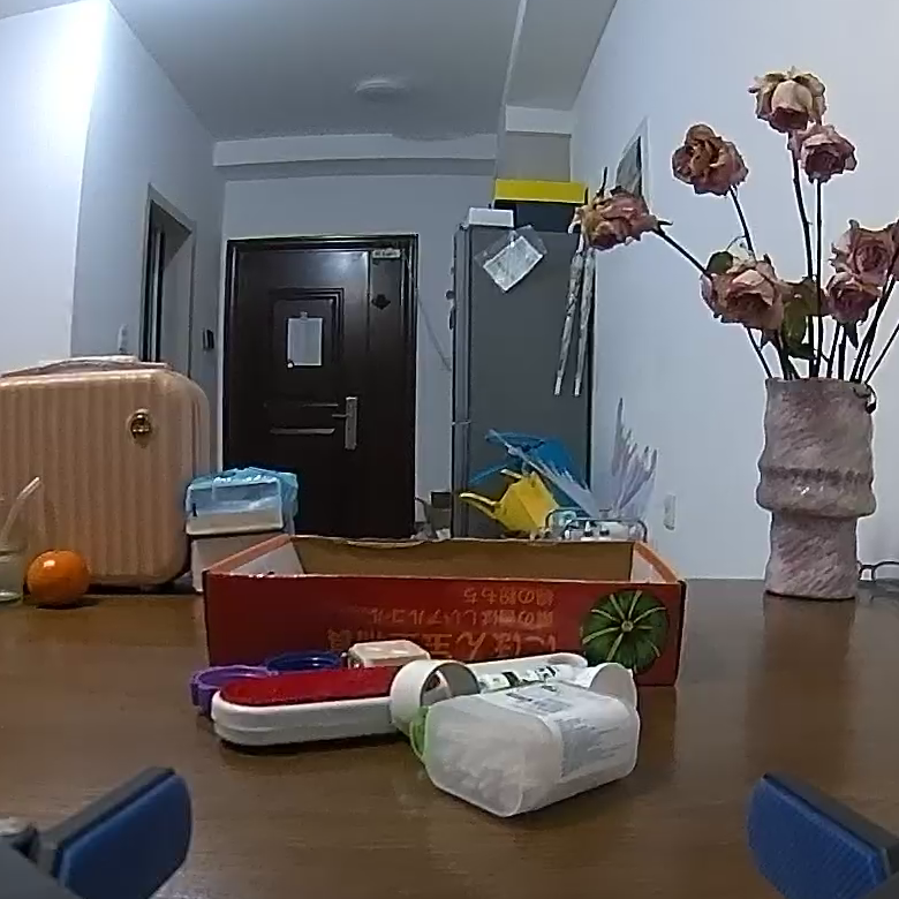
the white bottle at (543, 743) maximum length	0.100 metres
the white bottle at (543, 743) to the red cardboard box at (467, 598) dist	0.213 metres
